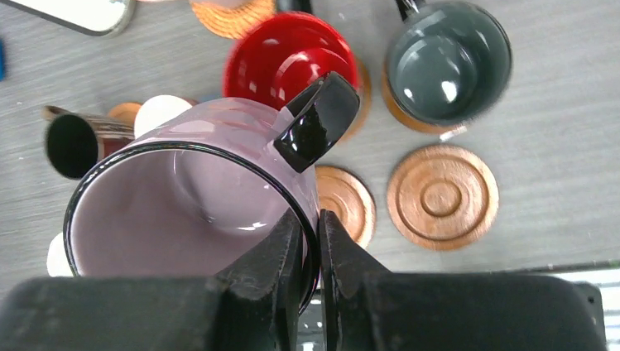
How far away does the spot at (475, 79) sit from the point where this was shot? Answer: Approximately 325 millimeters.
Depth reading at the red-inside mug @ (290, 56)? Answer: Approximately 344 millimeters.
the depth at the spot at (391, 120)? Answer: Approximately 370 millimeters.
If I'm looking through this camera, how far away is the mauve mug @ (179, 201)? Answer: Approximately 179 millimeters.
